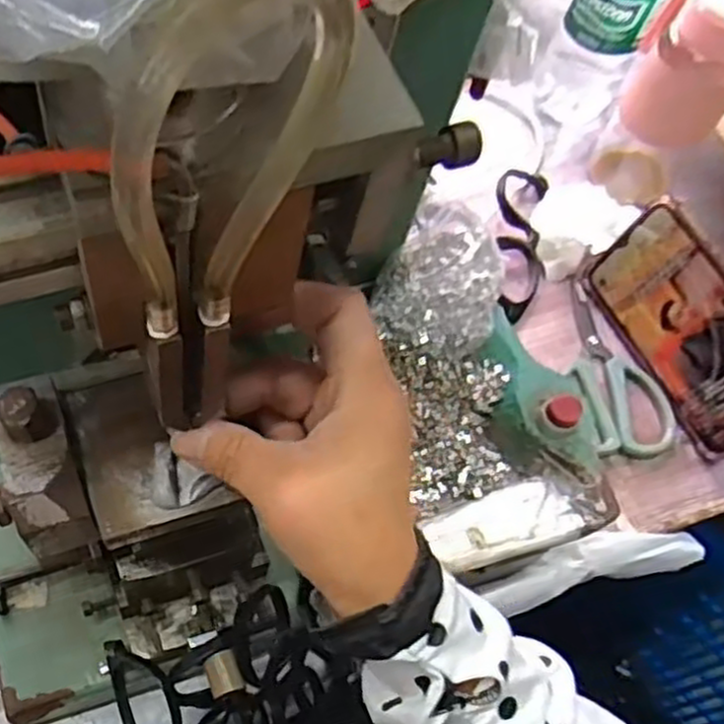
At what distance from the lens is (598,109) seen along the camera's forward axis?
0.762 metres

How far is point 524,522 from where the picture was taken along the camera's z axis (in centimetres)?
45.1

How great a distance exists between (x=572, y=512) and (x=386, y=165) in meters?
0.297

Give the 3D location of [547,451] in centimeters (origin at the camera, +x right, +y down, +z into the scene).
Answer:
(10.1, 5.8, 47.9)

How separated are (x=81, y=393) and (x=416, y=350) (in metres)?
0.233

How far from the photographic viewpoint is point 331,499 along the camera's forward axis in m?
0.253

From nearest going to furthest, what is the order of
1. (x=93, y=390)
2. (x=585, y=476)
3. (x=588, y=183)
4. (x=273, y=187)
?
(x=273, y=187) < (x=93, y=390) < (x=585, y=476) < (x=588, y=183)

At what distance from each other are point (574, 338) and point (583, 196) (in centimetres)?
12.0

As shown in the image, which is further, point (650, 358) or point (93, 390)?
point (650, 358)

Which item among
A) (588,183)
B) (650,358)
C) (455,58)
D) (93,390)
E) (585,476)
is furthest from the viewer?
(588,183)

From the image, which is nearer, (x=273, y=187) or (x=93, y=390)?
(x=273, y=187)

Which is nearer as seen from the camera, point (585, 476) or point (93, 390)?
point (93, 390)

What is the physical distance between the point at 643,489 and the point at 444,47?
320 mm

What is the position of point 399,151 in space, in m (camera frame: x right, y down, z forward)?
(0.006, -0.052, 0.221)

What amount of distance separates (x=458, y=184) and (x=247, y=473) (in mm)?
462

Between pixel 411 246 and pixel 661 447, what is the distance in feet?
0.724

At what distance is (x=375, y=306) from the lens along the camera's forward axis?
0.495 metres

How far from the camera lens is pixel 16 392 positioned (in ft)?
0.919

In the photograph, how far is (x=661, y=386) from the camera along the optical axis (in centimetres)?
60.5

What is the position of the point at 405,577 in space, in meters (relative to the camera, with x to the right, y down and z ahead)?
(0.014, 0.078, 0.270)

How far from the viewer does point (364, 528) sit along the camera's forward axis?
10.20 inches

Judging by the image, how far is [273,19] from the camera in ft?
0.532

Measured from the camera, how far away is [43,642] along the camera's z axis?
1.223ft
